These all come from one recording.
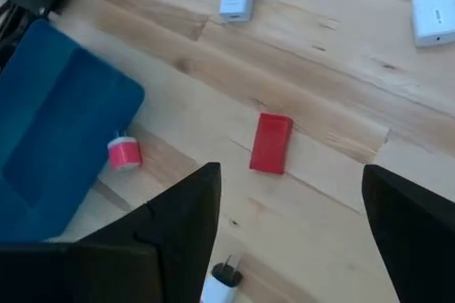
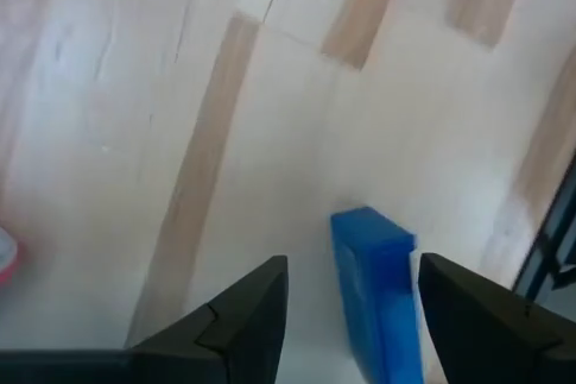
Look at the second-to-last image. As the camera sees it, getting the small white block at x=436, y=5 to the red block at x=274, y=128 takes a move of 153 millimetres left, 118 millimetres down and 41 millimetres forward.
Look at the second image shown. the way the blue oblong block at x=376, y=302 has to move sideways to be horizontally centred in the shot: left.
